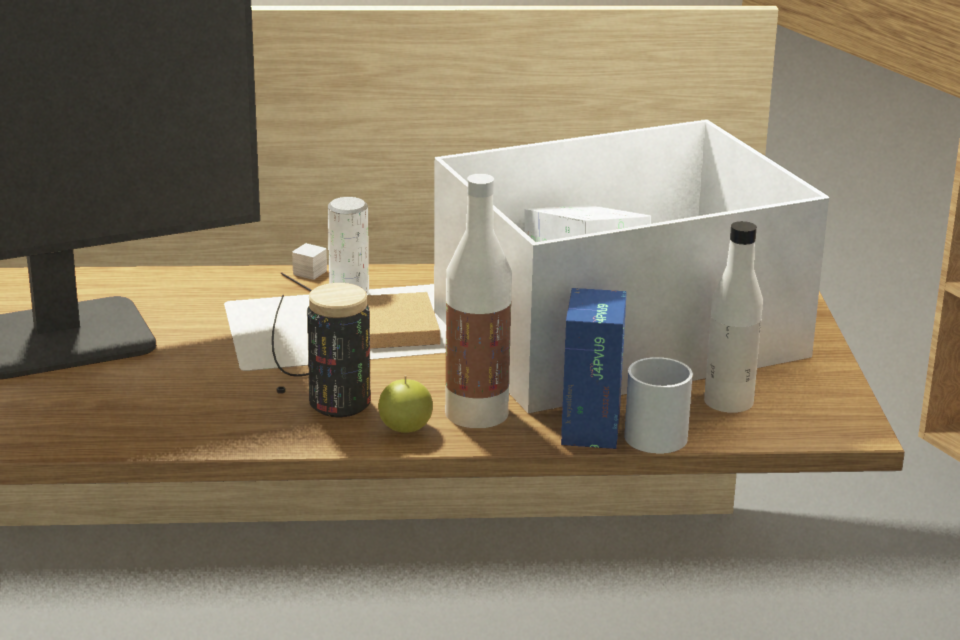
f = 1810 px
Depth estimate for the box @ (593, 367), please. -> Approximately 2.05 m.
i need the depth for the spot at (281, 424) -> Approximately 2.14 m.
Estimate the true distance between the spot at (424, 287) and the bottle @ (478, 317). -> Approximately 0.42 m.
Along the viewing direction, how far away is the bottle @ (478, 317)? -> Approximately 2.07 m.
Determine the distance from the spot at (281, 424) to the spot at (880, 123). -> Approximately 3.26 m.
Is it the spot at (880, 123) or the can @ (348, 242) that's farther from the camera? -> The spot at (880, 123).
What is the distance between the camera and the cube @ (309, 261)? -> Approximately 2.50 m.
